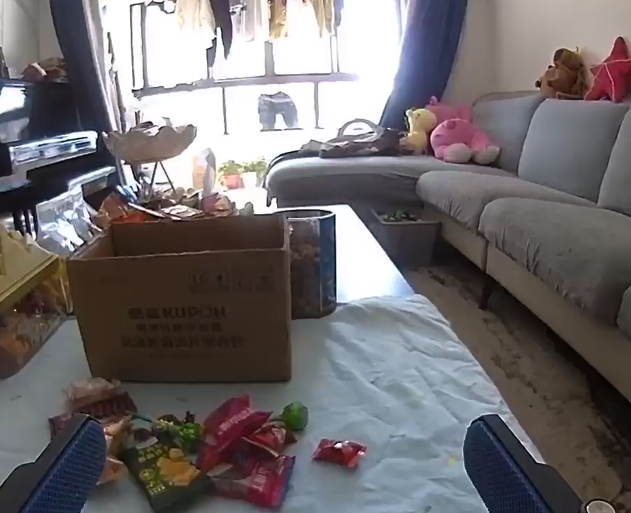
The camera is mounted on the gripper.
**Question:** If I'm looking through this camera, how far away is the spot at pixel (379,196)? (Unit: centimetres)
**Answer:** 212 centimetres

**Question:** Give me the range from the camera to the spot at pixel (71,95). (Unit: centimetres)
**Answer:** 252 centimetres

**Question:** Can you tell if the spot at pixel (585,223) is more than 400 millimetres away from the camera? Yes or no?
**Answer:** Yes

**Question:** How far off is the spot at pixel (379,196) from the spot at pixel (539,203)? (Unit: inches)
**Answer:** 38 inches

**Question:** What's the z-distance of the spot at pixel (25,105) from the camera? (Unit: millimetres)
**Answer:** 2007 millimetres

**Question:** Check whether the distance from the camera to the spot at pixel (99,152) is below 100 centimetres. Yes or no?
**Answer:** No

